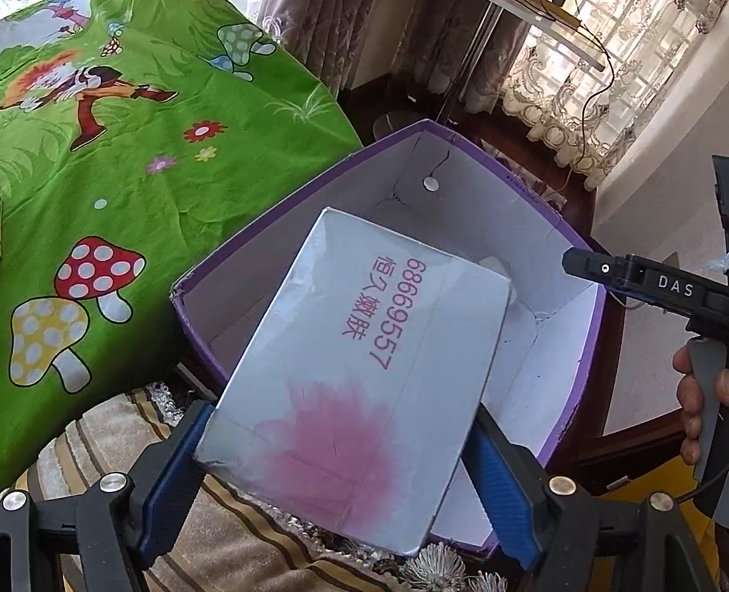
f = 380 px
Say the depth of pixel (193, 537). About 106 mm.
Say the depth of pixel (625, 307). About 1170 mm.
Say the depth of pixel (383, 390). About 96 mm.
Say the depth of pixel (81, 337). About 173 mm.
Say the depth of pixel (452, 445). About 92 mm.
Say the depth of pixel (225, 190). About 248 mm.
